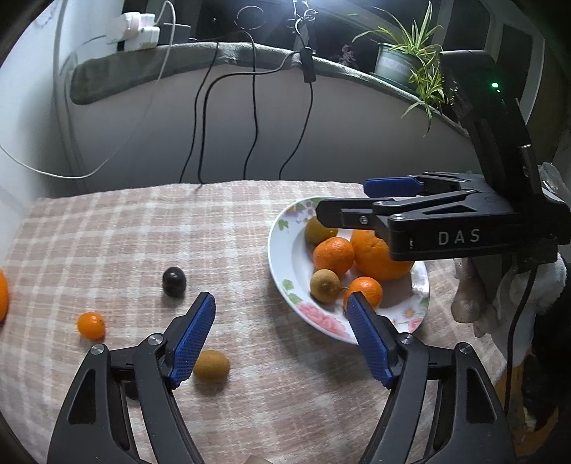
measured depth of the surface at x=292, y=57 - 11 inches
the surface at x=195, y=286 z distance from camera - 7 inches
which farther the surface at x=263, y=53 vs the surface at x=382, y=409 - the surface at x=263, y=53
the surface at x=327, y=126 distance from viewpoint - 16 inches
